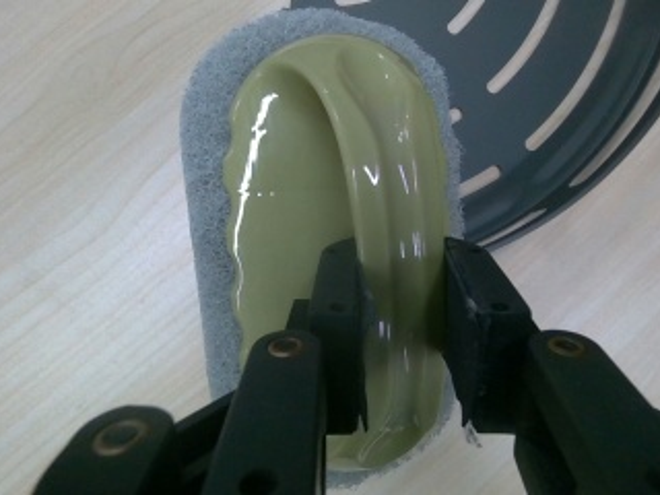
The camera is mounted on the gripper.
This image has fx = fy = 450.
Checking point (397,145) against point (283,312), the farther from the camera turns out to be point (283,312).
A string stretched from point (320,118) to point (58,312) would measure 0.20 m.
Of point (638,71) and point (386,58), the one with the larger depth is point (638,71).
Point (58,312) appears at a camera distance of 0.24 m.
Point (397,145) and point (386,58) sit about 0.02 m from each other.
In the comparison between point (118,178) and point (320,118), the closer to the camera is point (320,118).
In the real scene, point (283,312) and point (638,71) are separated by 0.27 m, point to point.
